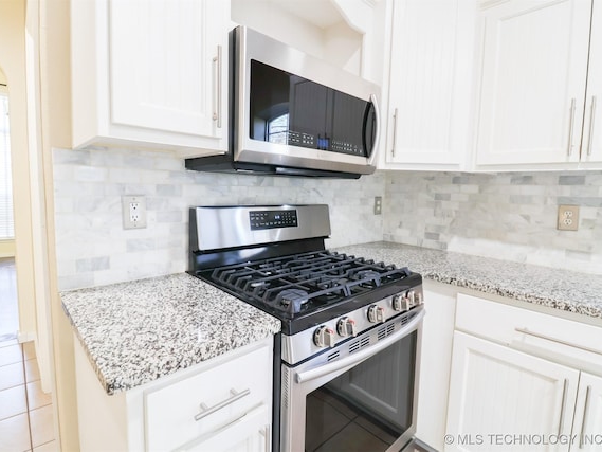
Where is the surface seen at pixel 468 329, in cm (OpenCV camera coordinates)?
(67, 42, 137)

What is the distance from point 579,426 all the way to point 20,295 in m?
3.34

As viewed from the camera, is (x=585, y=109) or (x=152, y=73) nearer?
(x=152, y=73)

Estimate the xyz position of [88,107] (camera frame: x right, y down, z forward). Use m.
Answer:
(-0.57, -0.32, 0.91)

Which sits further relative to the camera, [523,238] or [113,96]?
[523,238]

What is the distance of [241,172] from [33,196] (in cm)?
131

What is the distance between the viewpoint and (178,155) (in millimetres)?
1280

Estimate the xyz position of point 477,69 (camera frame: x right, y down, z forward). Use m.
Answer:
(0.81, -0.72, 1.58)

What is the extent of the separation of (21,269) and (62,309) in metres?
1.85

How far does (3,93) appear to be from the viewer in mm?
5255

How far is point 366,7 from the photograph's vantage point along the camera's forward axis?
1558mm

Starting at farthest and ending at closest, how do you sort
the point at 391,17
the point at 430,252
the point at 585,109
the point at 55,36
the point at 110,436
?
the point at 430,252, the point at 391,17, the point at 585,109, the point at 55,36, the point at 110,436

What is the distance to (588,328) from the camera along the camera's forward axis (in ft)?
3.66

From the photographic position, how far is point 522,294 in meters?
1.23

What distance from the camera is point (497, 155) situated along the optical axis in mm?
1533

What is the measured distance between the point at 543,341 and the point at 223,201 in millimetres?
1310

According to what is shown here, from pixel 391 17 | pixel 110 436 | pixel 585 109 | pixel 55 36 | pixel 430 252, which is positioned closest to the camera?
pixel 110 436

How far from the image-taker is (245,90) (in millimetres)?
1066

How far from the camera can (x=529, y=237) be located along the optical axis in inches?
66.9

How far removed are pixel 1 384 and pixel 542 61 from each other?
3.32m

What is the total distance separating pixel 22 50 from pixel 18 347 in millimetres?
2132

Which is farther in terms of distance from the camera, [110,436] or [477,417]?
[477,417]

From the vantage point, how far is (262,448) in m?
0.93
